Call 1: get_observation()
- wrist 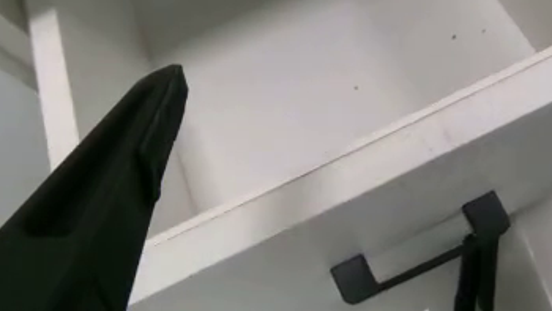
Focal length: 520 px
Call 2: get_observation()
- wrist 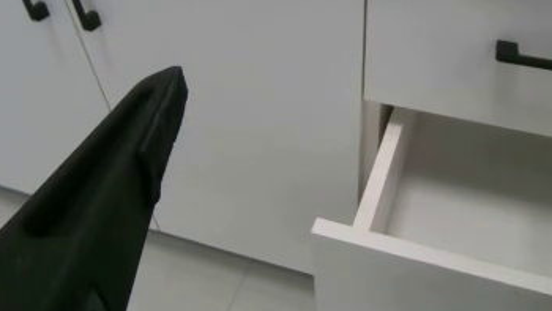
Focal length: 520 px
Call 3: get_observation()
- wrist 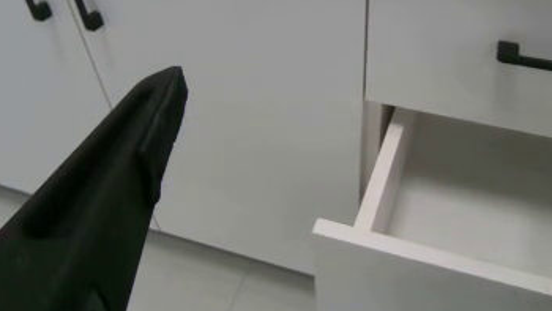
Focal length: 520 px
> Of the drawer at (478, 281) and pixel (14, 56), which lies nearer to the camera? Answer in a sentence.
Comparing how far the drawer at (478, 281) and pixel (14, 56) are from the camera, the nearer is the drawer at (478, 281).
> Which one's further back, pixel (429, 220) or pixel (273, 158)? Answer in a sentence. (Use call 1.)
Given pixel (429, 220) and pixel (273, 158), the farther one from the lens is pixel (273, 158).
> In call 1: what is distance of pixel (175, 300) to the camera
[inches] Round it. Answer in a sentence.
From the lens, pixel (175, 300) is about 9 in away.
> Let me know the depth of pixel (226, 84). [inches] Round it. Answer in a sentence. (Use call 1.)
Relative to the camera, pixel (226, 84) sits at a depth of 17 in.
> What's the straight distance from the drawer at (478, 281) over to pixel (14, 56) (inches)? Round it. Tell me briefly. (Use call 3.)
Straight-line distance, the drawer at (478, 281) to pixel (14, 56): 27 in.
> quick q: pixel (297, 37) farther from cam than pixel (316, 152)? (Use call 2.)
no
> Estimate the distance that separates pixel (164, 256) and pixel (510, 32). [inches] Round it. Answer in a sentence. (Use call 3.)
The 3D distance between pixel (164, 256) and pixel (510, 32) comes to 31 in.
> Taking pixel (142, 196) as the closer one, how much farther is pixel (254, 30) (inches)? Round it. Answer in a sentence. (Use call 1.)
Behind pixel (142, 196), at a greater camera distance, sits pixel (254, 30), by 13 in.
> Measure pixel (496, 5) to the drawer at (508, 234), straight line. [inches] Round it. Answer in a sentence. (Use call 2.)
The drawer at (508, 234) lies at a distance from pixel (496, 5) of about 13 in.
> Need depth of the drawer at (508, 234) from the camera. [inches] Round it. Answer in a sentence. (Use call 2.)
The photo places the drawer at (508, 234) at a depth of 25 in.
